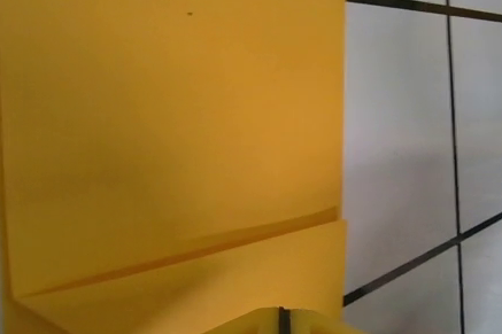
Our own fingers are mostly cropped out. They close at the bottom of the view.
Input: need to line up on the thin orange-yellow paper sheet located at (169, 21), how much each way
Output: left 27 millimetres, then up 56 millimetres
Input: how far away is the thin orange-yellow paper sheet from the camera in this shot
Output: 106 millimetres
